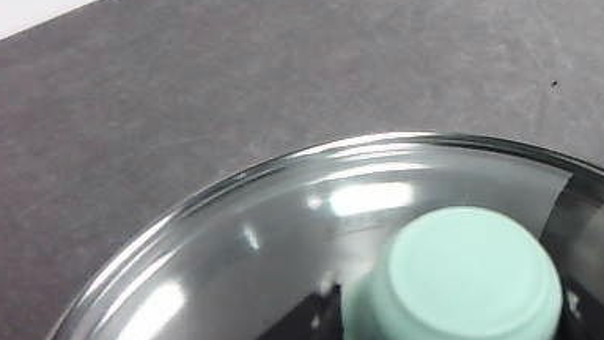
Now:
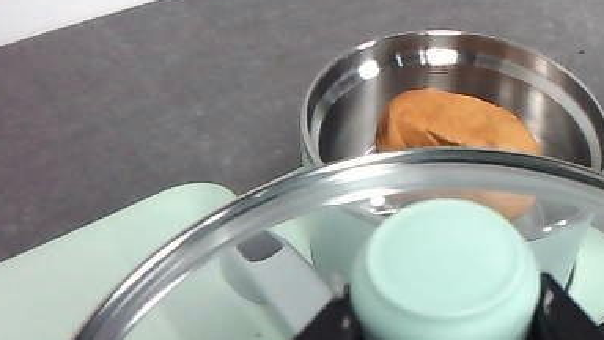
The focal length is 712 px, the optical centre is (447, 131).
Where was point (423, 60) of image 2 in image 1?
[323, 215]
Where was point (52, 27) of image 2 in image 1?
out of view
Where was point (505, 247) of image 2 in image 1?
moved
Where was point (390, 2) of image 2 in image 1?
[265, 42]
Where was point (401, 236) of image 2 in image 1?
moved
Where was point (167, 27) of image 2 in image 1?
out of view
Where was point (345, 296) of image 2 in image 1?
on the gripper
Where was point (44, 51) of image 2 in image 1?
out of view
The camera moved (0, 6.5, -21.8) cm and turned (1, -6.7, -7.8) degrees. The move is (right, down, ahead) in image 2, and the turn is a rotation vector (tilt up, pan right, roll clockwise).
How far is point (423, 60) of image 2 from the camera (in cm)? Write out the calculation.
Same point in image 1: (323, 215)
Lens distortion: small
Without the rotation = (323, 215) rotated by (-1, 6.7, 7.8) degrees = (396, 215)
Shift in y = 215 - 60 = 155 px
Pixels from centre = 215 - 131 = 84 px
Depth = (focal length * move down - pixels from centre * move ahead) / shift = (712 * 6.5 - 84 * (-21.8)) / 155 = (4628 - (-1831.2)) / 155 = 6459.2 / 155 = 41.7 cm
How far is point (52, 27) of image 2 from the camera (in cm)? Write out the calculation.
Same point in image 1: out of view, so can't triangulate
Estimated depth ≈ 61.2 cm
